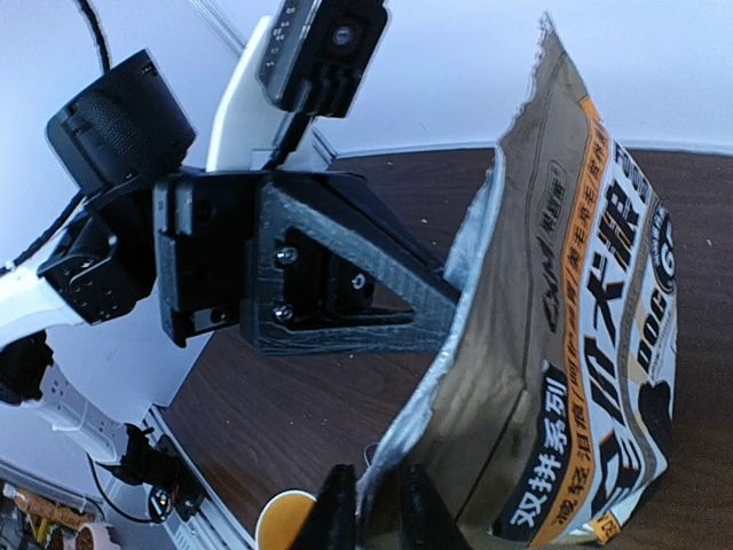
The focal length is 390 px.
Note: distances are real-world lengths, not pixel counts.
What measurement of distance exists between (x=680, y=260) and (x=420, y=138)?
0.54 meters

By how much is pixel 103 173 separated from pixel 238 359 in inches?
21.15

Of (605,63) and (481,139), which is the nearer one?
(605,63)

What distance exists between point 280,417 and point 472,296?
1.592 feet

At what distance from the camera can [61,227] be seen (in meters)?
0.22

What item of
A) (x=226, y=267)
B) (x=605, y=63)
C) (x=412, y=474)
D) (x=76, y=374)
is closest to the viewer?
(x=412, y=474)

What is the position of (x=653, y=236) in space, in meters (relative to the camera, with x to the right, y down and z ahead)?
(0.182, -0.023, 0.206)

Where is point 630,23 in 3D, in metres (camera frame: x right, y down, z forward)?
(0.322, -0.310, 0.339)

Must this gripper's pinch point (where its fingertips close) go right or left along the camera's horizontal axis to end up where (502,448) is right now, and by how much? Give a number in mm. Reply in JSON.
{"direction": "right", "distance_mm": 39}

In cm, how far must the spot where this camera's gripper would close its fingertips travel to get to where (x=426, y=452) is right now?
1.5

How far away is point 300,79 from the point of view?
0.12m

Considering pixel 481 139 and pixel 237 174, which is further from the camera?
pixel 481 139

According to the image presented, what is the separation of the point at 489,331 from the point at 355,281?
6.2 centimetres

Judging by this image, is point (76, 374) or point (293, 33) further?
point (76, 374)

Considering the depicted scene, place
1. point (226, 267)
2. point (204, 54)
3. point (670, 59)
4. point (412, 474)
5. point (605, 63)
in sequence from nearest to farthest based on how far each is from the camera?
point (412, 474), point (226, 267), point (670, 59), point (605, 63), point (204, 54)

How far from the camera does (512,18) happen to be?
433mm

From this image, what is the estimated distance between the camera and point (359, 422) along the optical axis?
0.45 m

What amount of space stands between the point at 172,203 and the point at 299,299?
2.25 inches

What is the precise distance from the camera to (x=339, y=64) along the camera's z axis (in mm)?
128

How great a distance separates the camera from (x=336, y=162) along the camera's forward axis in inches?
35.83

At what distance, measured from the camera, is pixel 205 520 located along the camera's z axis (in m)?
0.46

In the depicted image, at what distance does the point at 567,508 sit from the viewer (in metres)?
0.11

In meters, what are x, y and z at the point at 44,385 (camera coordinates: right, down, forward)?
(-0.378, 0.130, 0.323)

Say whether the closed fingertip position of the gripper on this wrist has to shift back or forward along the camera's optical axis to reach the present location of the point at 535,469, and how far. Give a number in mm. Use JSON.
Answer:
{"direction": "forward", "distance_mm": 18}

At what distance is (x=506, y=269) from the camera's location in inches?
4.80

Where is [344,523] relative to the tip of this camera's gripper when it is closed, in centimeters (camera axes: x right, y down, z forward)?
(-0.7, -0.4, -2.5)

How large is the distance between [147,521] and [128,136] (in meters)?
0.68
